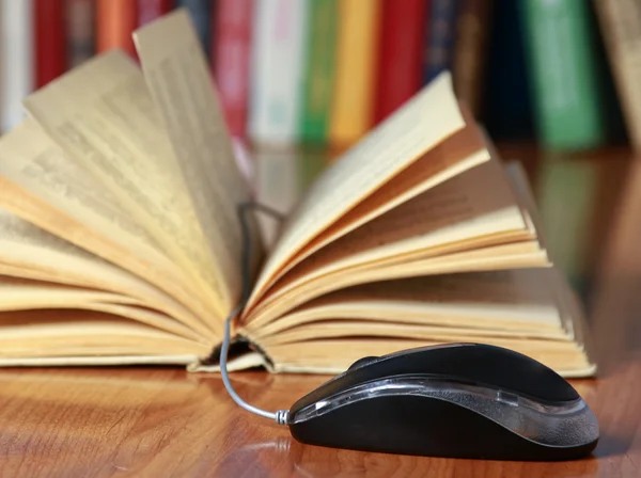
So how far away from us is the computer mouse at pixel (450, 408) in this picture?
Estimated at 59.1 centimetres.
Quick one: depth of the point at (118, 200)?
Approximately 70.4 centimetres.
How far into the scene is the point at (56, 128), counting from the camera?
Maybe 68.0 centimetres.
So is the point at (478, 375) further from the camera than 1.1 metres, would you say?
No.
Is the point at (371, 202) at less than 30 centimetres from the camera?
No.
